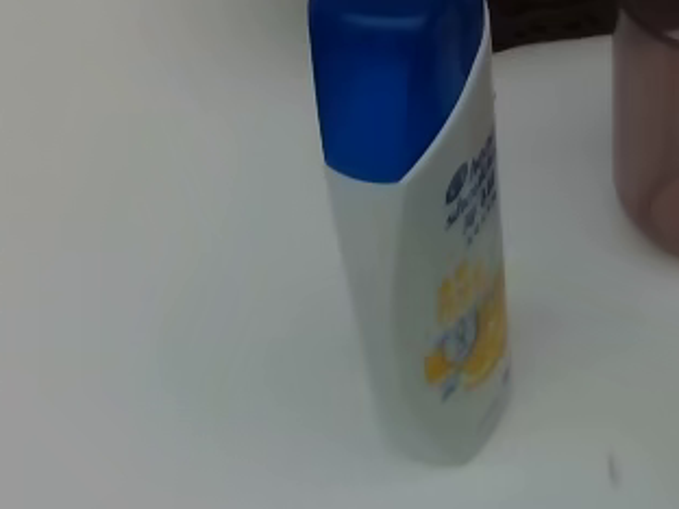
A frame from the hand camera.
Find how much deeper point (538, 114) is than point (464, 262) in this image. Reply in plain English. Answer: Point (538, 114) sits 15.7 centimeters further back.
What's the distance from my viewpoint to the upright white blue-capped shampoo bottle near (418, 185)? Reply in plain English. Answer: Its depth is about 32.1 centimeters.
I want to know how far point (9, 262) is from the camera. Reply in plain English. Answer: Looks like 49.3 centimeters.
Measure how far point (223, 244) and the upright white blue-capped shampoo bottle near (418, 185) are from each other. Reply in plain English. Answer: It comes to 17.8 centimeters.
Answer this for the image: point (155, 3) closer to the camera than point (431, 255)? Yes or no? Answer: no
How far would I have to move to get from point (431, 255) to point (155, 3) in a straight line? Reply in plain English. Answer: It's about 27.6 centimeters.
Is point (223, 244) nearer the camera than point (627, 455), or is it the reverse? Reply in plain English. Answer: Point (627, 455).
